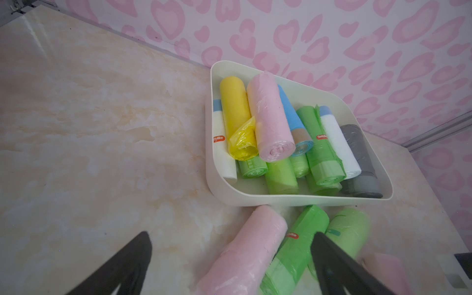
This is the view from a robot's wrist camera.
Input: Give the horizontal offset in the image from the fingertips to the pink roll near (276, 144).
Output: Right by 0.057 meters.
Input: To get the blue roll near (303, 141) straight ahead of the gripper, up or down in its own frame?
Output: Down.
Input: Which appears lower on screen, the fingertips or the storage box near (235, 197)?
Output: The fingertips.
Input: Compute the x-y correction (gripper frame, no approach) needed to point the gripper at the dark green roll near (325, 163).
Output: Right by 0.158 meters, down by 0.060 meters.
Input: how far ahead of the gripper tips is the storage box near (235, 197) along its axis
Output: ~0.102 meters.
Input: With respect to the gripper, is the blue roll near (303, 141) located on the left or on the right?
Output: Right.
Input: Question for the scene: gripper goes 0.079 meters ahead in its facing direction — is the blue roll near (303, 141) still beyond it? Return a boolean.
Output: True
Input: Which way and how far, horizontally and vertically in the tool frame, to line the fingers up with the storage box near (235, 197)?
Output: Right by 0.005 meters, down by 0.064 meters.
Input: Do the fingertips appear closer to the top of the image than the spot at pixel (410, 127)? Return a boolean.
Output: False.
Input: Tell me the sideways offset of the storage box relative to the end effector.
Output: Right by 0.005 meters.
